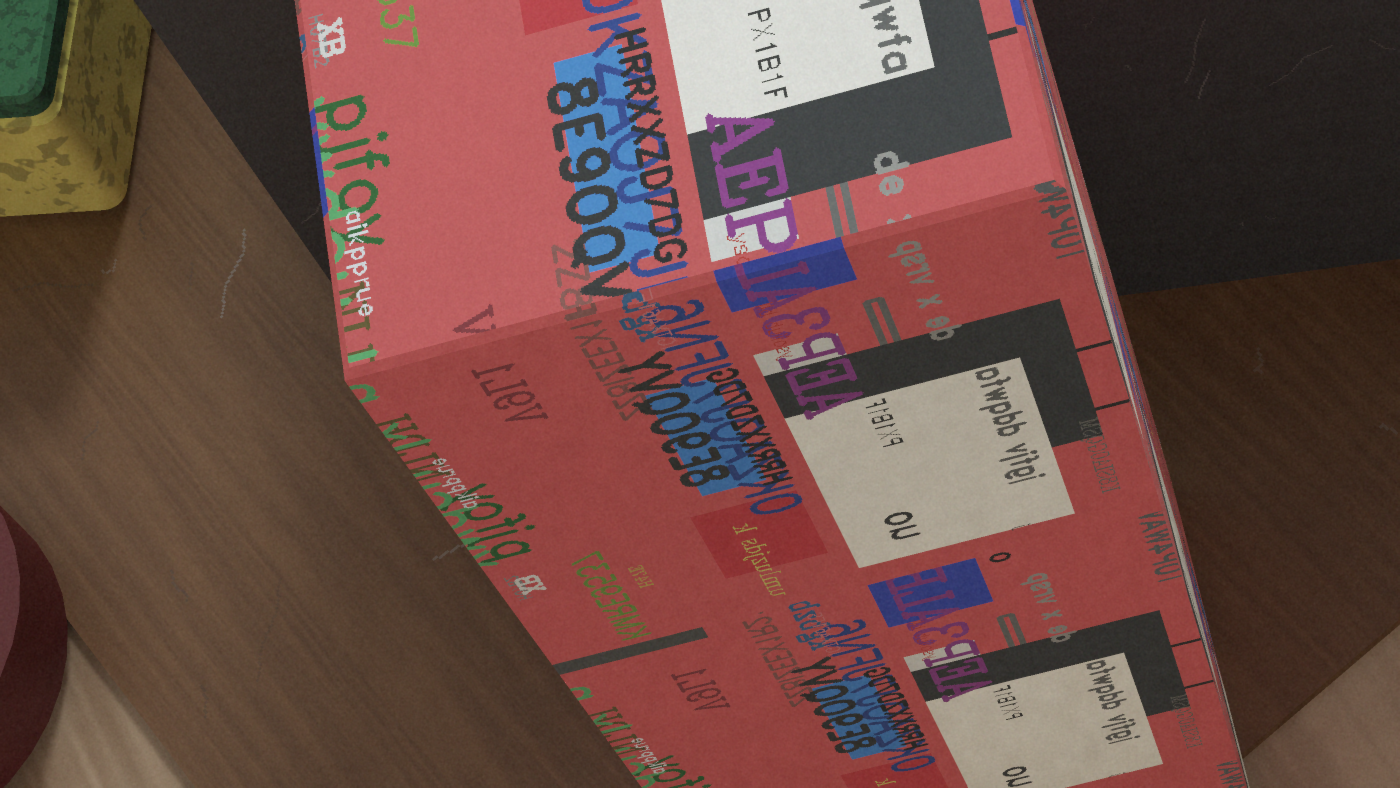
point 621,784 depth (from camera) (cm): 53.6
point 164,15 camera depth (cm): 47.6
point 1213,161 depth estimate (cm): 51.7
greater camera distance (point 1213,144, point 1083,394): point 1213,144
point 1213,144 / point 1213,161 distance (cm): 0.5
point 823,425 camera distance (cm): 36.2
